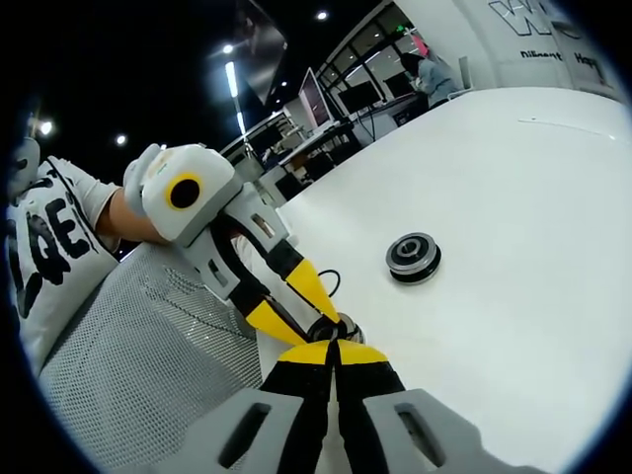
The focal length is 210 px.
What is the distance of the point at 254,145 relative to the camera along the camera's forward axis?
3028mm

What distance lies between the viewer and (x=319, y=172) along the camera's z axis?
3.272 m

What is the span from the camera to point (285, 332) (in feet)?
0.421

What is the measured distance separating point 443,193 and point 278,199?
3.696 meters

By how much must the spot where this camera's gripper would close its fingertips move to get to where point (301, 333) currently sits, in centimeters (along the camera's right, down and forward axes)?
(-2.0, 0.0, 0.6)

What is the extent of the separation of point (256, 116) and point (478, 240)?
5223 mm

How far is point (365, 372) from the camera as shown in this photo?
6.9 centimetres

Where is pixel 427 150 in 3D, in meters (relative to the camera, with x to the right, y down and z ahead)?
(0.193, -0.173, 0.336)

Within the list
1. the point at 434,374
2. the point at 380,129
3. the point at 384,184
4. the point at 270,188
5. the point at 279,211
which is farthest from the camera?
the point at 270,188

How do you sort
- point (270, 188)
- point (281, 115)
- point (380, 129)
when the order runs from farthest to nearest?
point (281, 115), point (270, 188), point (380, 129)

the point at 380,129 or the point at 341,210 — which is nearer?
the point at 341,210

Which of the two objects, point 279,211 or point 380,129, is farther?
point 380,129

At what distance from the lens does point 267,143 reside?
3.075m

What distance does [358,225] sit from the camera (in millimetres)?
264

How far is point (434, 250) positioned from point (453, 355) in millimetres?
77

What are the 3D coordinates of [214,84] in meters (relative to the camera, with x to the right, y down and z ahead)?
(-1.773, -2.531, 2.281)

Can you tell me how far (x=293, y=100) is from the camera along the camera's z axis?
4113 mm

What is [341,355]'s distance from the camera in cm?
8.6

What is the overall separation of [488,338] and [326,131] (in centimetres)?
71.9

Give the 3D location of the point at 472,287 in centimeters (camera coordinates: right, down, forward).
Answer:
(9.9, 3.1, 11.2)

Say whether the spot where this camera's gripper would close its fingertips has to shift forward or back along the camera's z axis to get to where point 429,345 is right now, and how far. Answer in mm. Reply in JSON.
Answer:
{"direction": "back", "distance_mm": 22}

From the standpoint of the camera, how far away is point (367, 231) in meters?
0.241

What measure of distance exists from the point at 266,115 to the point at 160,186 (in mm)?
5298

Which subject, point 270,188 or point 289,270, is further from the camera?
point 270,188

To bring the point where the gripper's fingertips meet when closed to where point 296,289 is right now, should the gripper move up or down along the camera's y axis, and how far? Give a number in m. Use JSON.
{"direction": "up", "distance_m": 0.030}

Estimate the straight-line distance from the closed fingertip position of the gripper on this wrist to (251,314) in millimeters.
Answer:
56

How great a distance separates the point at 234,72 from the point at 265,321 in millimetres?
3131
